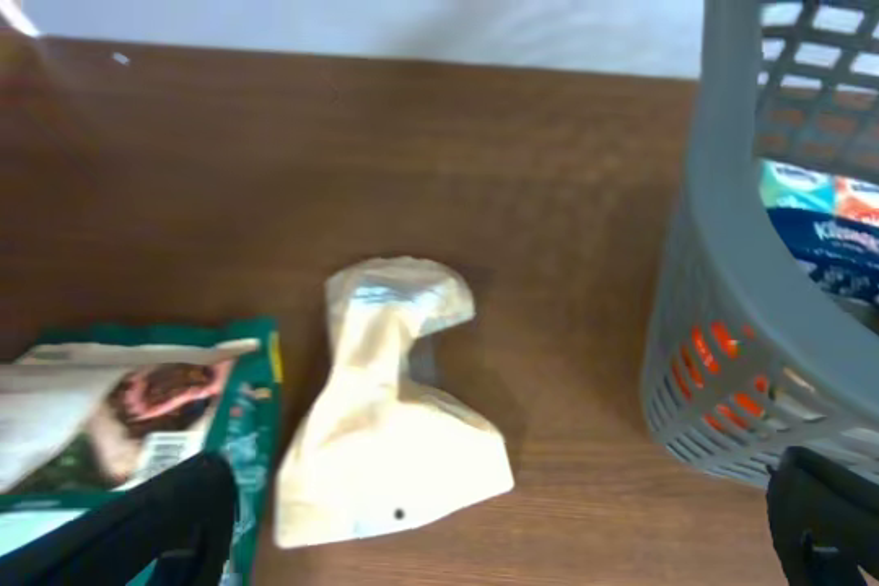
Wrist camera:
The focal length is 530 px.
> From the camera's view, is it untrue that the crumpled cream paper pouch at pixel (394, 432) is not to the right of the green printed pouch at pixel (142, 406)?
yes
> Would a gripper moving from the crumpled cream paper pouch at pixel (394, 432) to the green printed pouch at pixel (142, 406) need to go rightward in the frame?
no
